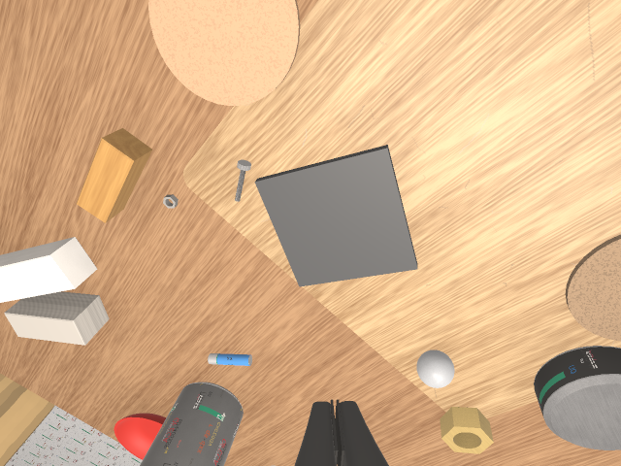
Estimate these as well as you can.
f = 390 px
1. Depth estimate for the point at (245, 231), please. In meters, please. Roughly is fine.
0.31
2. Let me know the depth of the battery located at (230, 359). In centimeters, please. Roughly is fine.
38
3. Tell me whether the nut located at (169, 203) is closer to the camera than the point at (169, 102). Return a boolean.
false
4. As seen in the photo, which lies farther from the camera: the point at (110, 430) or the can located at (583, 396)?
point at (110, 430)
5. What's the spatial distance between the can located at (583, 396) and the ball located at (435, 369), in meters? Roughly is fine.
0.10
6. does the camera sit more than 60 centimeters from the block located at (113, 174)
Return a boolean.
false
